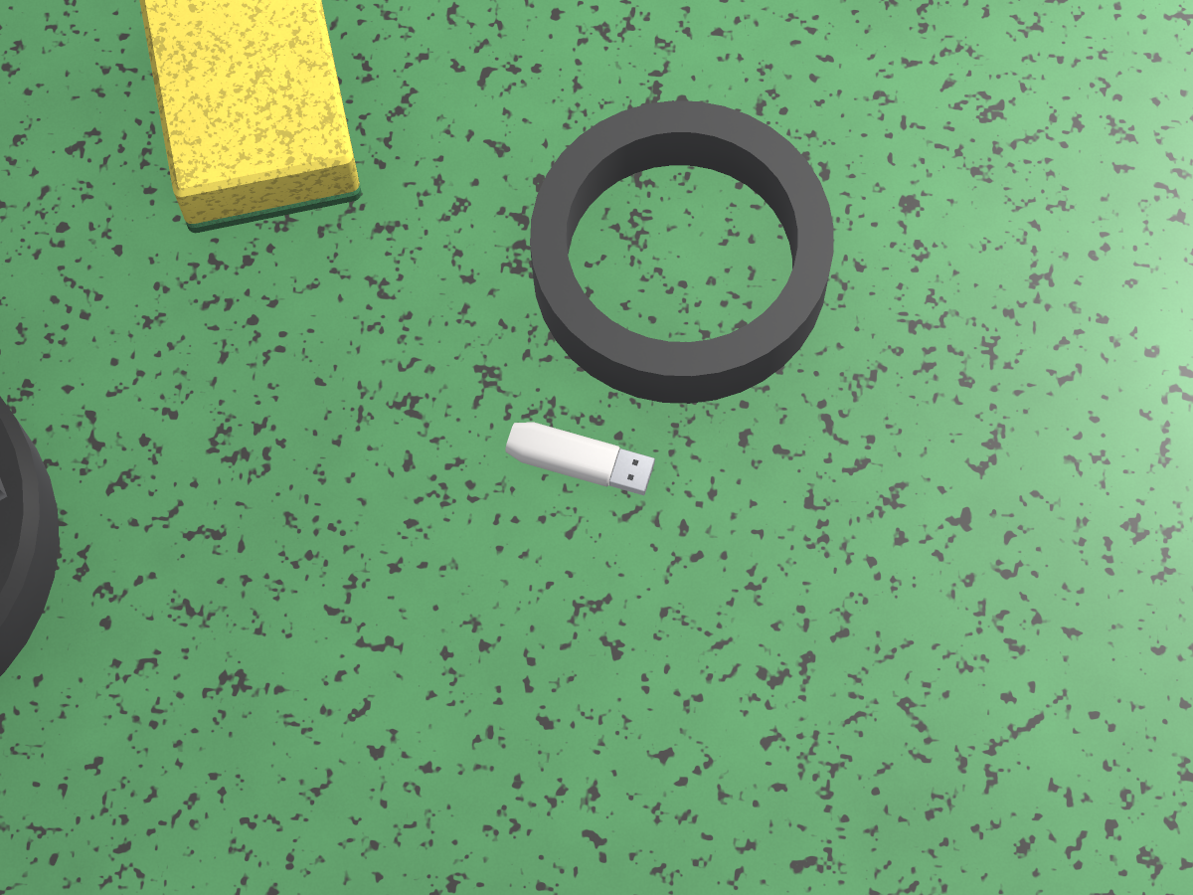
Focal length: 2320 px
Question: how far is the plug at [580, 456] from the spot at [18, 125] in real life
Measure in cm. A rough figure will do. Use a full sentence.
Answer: The distance of the spot at [18, 125] from the plug at [580, 456] is about 23 cm.

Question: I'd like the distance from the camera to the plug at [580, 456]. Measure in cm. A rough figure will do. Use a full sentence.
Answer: The camera is separated from the plug at [580, 456] by 75 cm.

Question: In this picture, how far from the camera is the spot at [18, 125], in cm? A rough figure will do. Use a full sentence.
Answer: The picture puts the spot at [18, 125] at a depth of 80 cm.

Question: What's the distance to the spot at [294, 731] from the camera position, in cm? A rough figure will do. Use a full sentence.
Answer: The z-distance from the camera to the spot at [294, 731] is 73 cm.

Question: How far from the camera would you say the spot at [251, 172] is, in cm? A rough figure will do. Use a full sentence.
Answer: Seen from the camera, the spot at [251, 172] lies at a depth of 76 cm.

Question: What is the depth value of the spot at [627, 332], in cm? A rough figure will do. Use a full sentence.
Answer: From where the picture was taken, the spot at [627, 332] is about 75 cm away.

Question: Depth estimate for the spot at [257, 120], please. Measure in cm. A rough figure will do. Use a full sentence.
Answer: In camera coordinates, the spot at [257, 120] has a depth of 77 cm.

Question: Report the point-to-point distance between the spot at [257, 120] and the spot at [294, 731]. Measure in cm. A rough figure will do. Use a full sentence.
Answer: As the crow flies, the spot at [257, 120] to the spot at [294, 731] is 20 cm.

